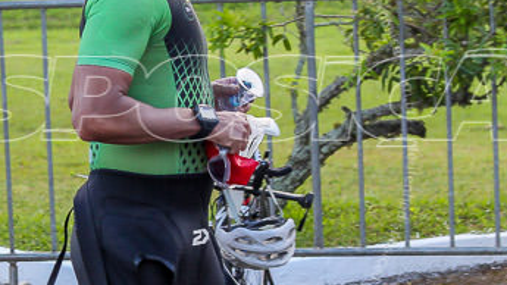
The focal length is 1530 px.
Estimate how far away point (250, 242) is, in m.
4.508
